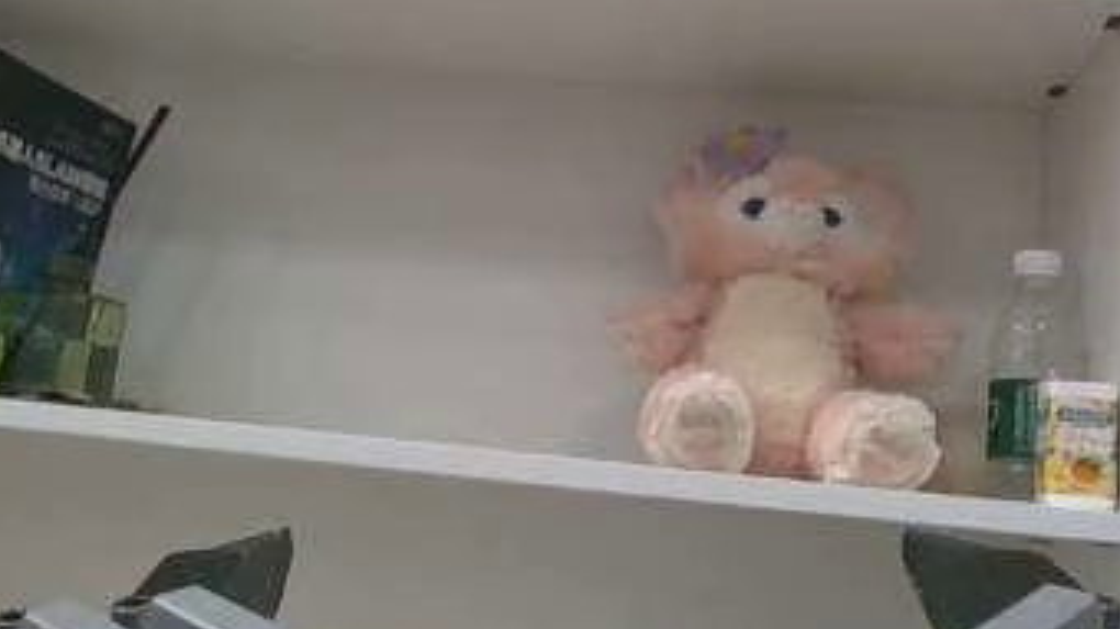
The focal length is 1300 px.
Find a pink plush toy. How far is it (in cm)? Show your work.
Position in the image: (775, 357)
Endpoints: (673, 293), (935, 318)
Size in the image = √((935 − 673)² + (318 − 293)²) = 263 px
Actual size ≈ 18.5 cm
Distance = focal length × actual size ÷ size in the image = 1300 × 18.5 ÷ 263 = 91.4 cm
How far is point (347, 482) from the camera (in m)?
1.045
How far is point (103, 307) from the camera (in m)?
0.963
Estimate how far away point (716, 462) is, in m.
0.809
